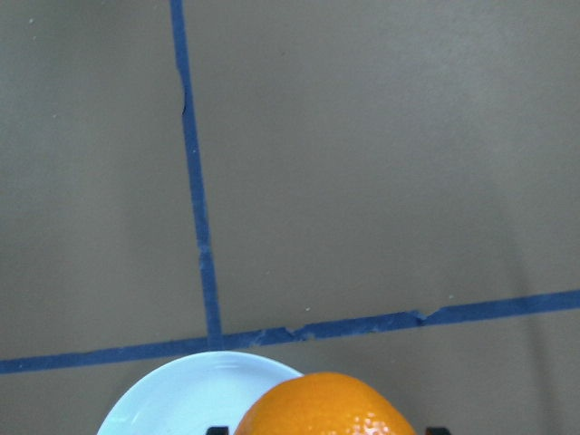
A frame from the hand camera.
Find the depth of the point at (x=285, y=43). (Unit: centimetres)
29.0cm.

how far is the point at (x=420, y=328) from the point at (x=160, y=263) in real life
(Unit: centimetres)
17.2cm.

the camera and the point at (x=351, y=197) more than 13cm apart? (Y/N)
Y.

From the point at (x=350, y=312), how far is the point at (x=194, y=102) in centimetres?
18.0cm.

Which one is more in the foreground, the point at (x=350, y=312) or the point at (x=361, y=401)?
The point at (x=361, y=401).

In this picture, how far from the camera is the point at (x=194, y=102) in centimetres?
29.9cm.

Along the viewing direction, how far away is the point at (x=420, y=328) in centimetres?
24.3cm.

